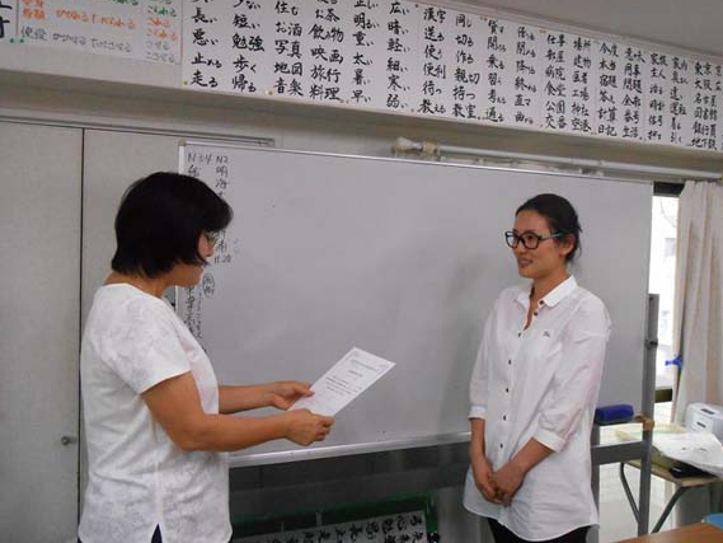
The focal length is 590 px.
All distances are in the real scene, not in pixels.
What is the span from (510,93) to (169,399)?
6.21 ft

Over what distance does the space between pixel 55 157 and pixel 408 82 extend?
1277mm

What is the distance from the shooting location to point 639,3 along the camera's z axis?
2279mm

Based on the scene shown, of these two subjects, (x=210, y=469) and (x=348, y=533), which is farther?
(x=348, y=533)

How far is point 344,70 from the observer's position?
2.12 metres

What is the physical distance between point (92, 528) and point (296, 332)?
36.8 inches

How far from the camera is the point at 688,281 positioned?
10.00 feet

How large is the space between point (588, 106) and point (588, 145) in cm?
28

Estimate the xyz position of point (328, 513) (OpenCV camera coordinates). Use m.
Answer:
(-0.12, 0.91, 2.23)

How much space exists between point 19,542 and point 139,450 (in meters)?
1.32

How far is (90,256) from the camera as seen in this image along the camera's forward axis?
2.06m

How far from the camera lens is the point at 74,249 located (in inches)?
80.5

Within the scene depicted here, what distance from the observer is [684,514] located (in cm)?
322

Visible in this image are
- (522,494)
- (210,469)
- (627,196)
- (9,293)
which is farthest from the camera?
(627,196)

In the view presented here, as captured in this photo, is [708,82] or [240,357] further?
[708,82]

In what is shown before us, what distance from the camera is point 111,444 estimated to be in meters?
1.12

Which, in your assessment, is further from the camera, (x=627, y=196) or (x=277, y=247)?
(x=627, y=196)

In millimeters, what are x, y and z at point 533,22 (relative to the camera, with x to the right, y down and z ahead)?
(701, -1019, 2436)

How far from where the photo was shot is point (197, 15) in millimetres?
1916

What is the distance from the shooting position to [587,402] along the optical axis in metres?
1.65

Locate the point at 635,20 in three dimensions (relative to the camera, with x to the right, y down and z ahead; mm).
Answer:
(1129, -1031, 2458)

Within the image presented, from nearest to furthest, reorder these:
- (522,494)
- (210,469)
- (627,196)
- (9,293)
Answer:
(210,469) < (522,494) < (9,293) < (627,196)

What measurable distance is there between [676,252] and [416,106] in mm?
1715
